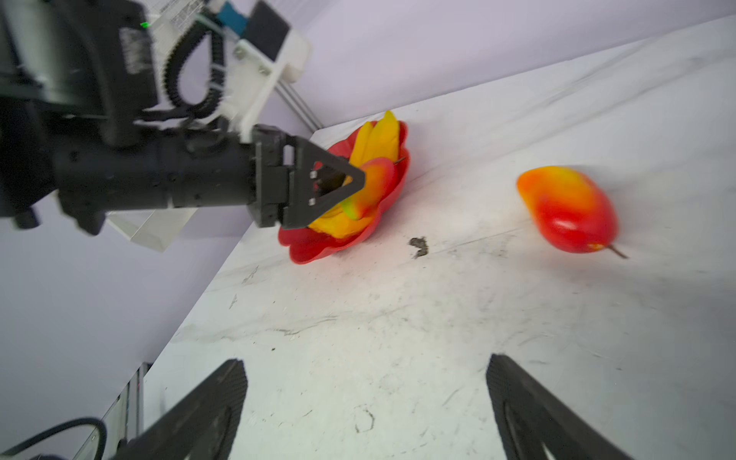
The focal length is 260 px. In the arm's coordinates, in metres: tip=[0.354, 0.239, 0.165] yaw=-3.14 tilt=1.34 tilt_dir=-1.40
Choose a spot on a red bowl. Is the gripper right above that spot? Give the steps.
Red bowl: at (310, 245)
Spot straight below the gripper: (483, 436)
Gap right in the image ≈ -0.170 m
Gap up in the image ≈ 0.225 m
Image right, in the arm's axes = (cos(yaw), sin(yaw)) = (cos(-3.14), sin(-3.14)) = (-1.000, -0.002)
Image up, in the arm's axes = (-sin(yaw), cos(yaw)) = (0.002, -1.000)
Move = gap right × image right + gap up × image up = -0.170 × (-1.000, -0.002) + 0.225 × (0.002, -1.000) = (0.170, -0.225) m
New position = tip + move = (0.354, 0.239) + (0.170, -0.225) = (0.524, 0.014) m
Distance to move = √(0.170² + (-0.225)²) = 0.282 m
Lined up (within 0.02 m)? 0.282 ≥ 0.02, so no
